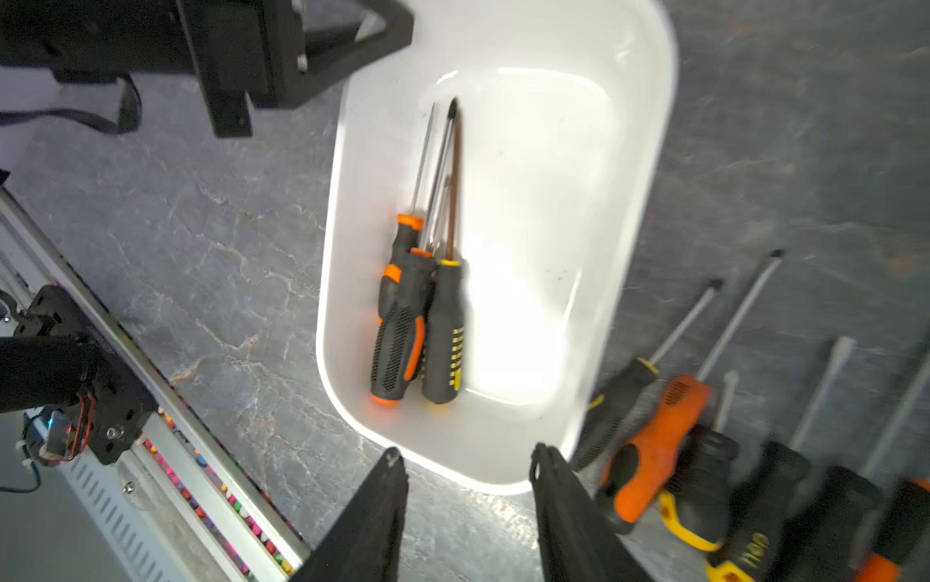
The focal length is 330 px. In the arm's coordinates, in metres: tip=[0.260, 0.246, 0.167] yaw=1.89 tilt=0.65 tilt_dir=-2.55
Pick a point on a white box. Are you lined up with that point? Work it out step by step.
White box: at (579, 151)
Spot straight below the gripper: (509, 394)
Gap right in the picture ≈ 0.050 m
Gap up in the picture ≈ 0.145 m
Picture right, in the arm's axes = (cos(yaw), sin(yaw)) = (cos(1.89), sin(1.89)) = (-0.314, 0.949)
Picture up, in the arm's axes = (-sin(yaw), cos(yaw)) = (-0.949, -0.314)
Move = gap right × picture right + gap up × picture up = 0.050 × (-0.314, 0.949) + 0.145 × (-0.949, -0.314) = (-0.153, 0.002) m
Target = tip + move = (0.260, 0.246) + (-0.153, 0.002) = (0.107, 0.248) m
Length of the move = √((-0.153)² + 0.002²) = 0.153 m
Lined up (within 0.02 m)? 0.153 ≥ 0.02, so no
